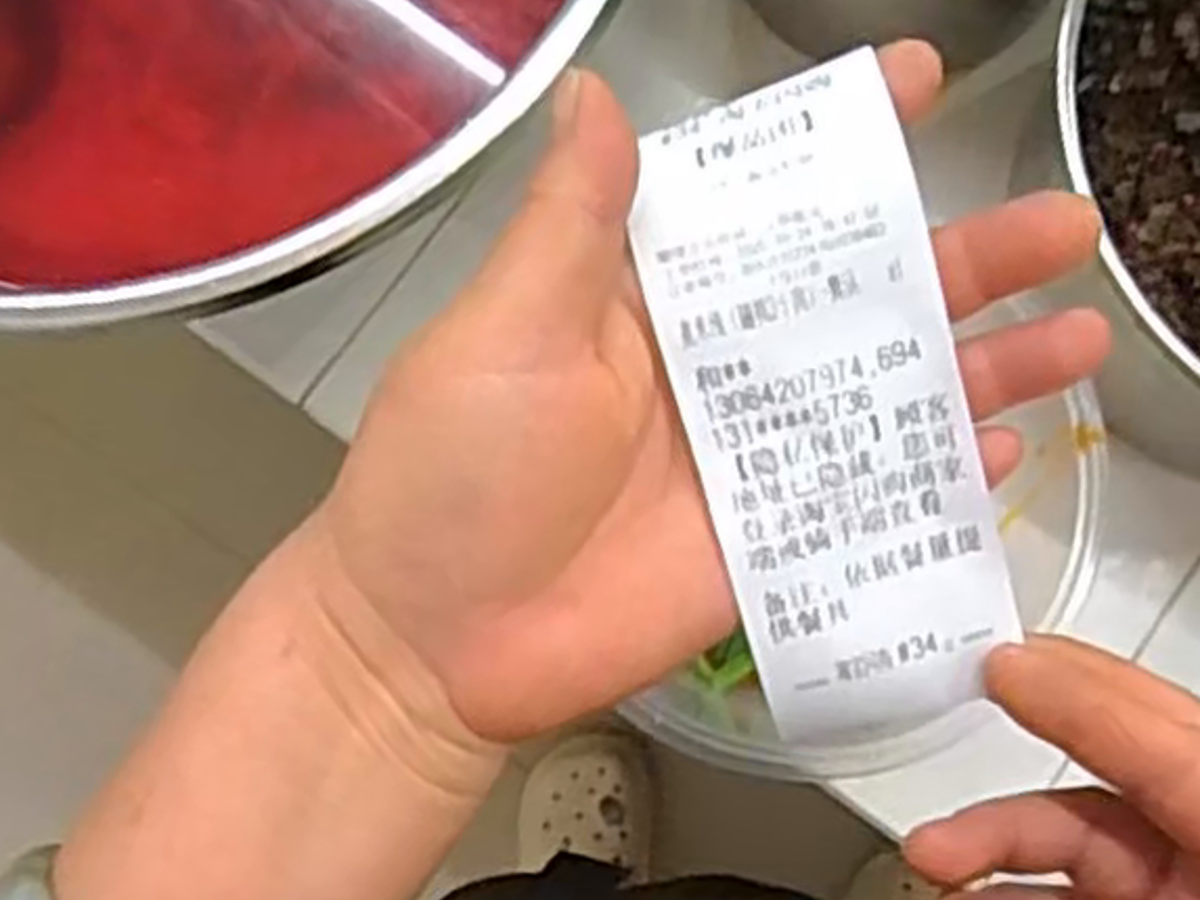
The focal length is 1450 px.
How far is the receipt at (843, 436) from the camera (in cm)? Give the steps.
Edge pixels: (744, 95), (922, 727)
Real size ≈ 13.2 cm
Size in pixels = sqrt((922 - 744)^2 + (727 - 95)^2) = 657 px
Depth = focal length * real size / size in pixels = 1450 * 13.2 / 657 = 29.1 cm
